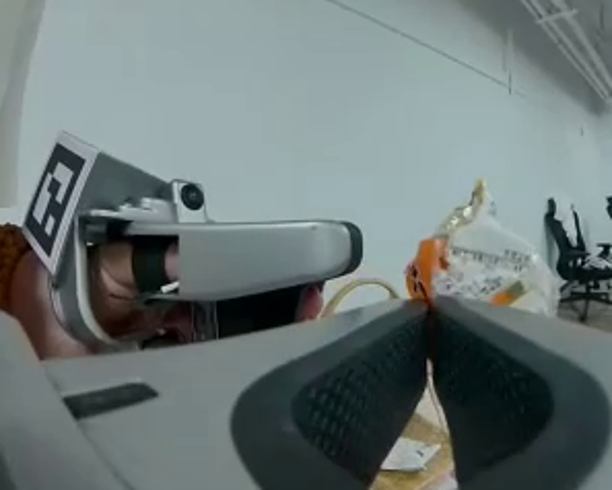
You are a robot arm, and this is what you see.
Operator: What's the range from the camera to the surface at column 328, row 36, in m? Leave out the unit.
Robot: 1.186
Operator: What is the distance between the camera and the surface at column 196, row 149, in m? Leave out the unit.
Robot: 1.084
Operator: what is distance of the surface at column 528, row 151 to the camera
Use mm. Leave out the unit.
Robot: 2043
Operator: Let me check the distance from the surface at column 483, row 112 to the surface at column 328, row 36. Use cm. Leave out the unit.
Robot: 124.5
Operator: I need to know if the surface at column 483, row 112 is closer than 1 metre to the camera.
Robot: no
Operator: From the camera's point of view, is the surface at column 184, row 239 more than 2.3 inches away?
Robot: yes
